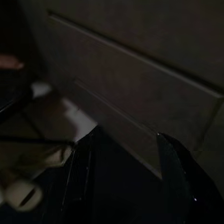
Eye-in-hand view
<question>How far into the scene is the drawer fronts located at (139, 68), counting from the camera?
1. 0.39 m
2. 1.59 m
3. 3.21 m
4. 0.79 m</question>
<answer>1.</answer>
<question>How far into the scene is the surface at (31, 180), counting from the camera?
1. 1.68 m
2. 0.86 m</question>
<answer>2.</answer>
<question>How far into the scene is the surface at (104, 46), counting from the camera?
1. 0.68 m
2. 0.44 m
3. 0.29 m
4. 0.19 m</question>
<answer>2.</answer>
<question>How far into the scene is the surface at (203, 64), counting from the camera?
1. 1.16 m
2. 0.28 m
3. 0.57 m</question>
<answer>2.</answer>
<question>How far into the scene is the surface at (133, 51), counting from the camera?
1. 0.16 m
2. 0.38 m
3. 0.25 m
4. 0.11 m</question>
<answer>2.</answer>
